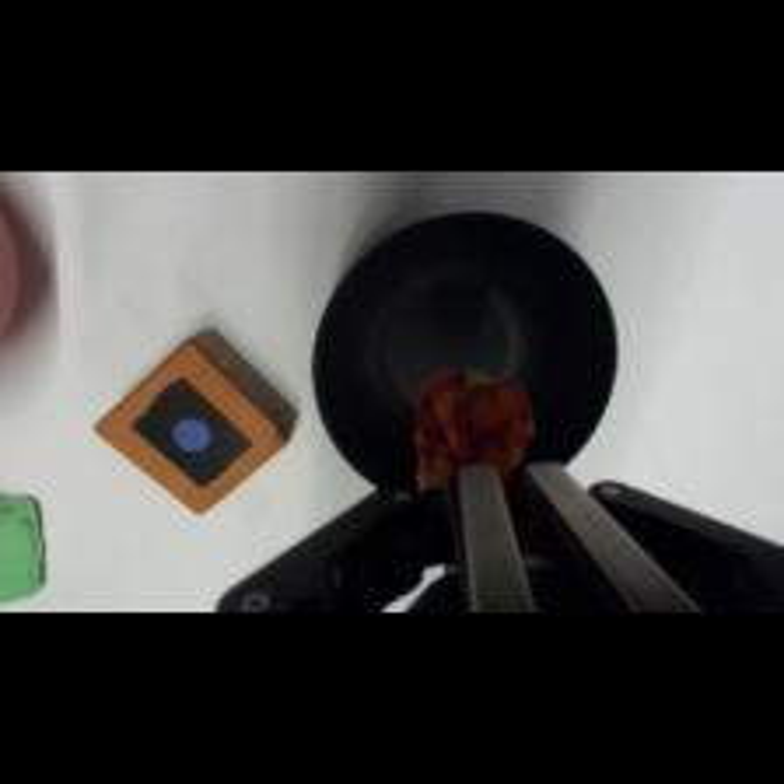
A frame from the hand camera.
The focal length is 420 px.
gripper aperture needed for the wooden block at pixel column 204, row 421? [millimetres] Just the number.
92
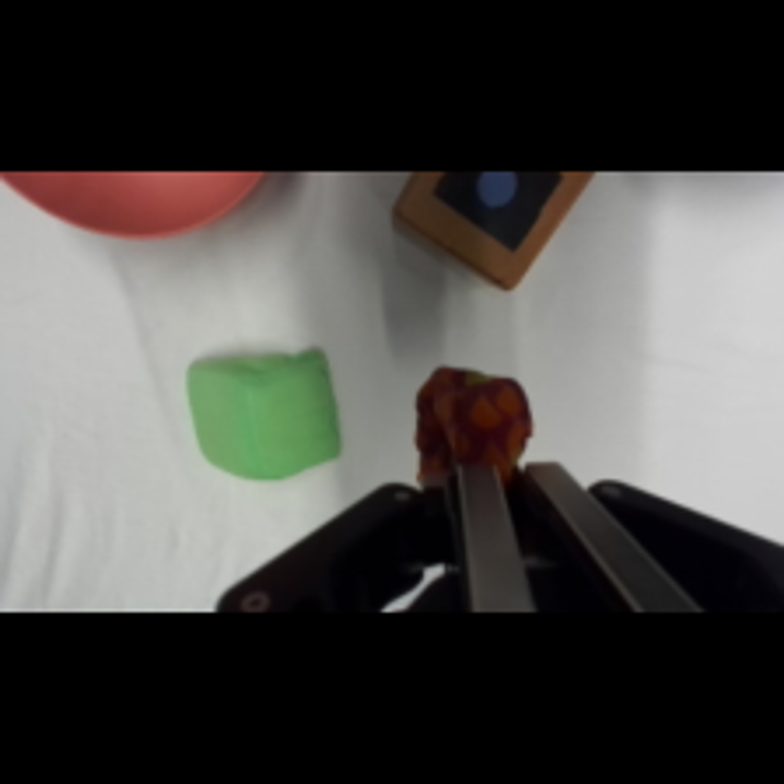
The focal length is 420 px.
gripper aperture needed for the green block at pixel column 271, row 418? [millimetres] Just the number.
98
